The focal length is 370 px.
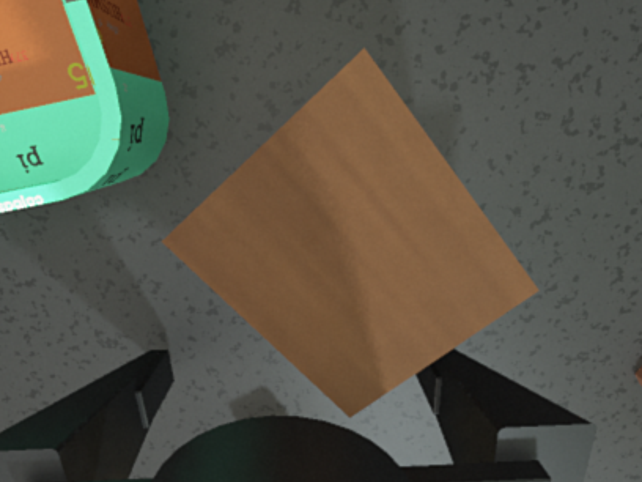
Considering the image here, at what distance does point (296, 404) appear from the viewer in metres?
0.161

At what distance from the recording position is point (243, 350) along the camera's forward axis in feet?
0.500

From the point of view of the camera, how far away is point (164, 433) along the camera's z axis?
16.4 cm

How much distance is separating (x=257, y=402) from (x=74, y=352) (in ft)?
0.262

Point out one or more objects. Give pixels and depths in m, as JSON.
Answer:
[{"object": "block", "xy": [353, 243], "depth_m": 0.068}]

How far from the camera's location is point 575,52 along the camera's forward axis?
123 millimetres

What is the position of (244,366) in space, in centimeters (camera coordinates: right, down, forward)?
(-3.3, 5.4, 15.5)

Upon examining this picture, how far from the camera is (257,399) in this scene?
160mm

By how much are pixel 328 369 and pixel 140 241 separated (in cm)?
9.6

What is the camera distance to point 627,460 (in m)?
0.177

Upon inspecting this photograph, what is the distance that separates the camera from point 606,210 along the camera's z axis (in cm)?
13.9

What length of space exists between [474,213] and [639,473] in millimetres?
209

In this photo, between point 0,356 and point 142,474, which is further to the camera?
point 142,474

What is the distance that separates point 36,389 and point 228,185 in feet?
0.527

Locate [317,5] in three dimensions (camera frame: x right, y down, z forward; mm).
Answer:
(-1, -71, 117)

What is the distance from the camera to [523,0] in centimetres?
11.8
